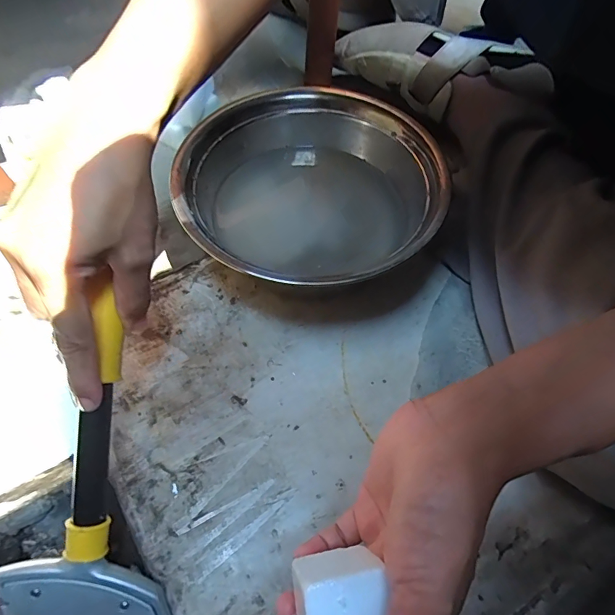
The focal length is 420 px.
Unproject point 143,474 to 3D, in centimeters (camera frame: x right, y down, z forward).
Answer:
(-12.0, 12.2, 30.6)

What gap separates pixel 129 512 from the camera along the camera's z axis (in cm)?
29.3

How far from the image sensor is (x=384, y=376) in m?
0.35

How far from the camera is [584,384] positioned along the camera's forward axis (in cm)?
18.4

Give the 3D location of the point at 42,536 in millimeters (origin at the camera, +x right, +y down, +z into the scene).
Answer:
(-209, 181, 330)

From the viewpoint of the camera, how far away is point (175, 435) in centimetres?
32.3

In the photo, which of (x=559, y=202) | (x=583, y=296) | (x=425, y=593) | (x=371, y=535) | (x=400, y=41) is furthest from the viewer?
(x=400, y=41)

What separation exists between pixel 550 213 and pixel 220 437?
30.3 centimetres

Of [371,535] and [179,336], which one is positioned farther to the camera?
[179,336]

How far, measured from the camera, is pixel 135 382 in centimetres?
34.4

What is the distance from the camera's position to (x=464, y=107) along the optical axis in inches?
18.35

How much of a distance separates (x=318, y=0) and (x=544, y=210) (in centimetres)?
31.9

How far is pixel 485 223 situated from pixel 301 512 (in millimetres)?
288

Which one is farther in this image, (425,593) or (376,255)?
(376,255)

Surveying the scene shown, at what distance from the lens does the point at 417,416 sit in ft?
0.64

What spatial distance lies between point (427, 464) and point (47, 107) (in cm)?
46.4

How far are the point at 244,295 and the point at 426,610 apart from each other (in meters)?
0.29

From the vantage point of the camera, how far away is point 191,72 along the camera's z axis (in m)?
0.24

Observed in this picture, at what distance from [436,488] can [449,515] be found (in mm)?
10

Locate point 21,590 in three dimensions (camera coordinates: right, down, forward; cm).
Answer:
(-16.7, 16.6, 24.3)

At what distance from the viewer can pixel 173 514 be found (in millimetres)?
293

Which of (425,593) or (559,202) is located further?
(559,202)

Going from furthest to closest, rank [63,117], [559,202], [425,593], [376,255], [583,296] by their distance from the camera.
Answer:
1. [63,117]
2. [376,255]
3. [559,202]
4. [583,296]
5. [425,593]
